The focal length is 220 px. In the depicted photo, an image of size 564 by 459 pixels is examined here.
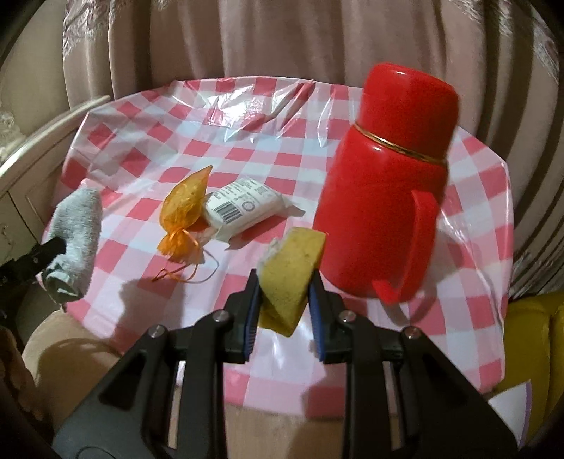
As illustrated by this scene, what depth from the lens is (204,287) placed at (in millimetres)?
230

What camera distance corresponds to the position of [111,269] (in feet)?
0.75

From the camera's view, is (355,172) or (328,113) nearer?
(355,172)

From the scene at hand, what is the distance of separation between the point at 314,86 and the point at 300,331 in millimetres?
541

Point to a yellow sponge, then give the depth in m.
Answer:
(291, 268), 0.112 m

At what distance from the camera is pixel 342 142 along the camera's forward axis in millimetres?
189

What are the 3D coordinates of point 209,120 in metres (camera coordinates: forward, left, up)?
(0.510, 0.200, 0.264)

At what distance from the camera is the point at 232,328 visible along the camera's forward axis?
75 mm

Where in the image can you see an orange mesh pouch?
[183,208]

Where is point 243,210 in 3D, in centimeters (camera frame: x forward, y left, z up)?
(27.1, 5.3, 1.2)

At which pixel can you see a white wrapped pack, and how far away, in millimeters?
[243,208], 273 millimeters

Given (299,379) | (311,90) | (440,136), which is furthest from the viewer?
(311,90)

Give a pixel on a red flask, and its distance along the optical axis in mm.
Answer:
(391,198), 150 mm

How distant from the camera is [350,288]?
0.730 ft

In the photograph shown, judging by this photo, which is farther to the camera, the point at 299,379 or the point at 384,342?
the point at 299,379

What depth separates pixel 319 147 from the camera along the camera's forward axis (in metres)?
0.49

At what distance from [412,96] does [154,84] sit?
2.339ft

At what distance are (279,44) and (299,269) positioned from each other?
55.7 centimetres

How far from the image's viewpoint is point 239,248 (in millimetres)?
276

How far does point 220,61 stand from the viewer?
0.48 metres

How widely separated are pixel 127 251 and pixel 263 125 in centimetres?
42.1
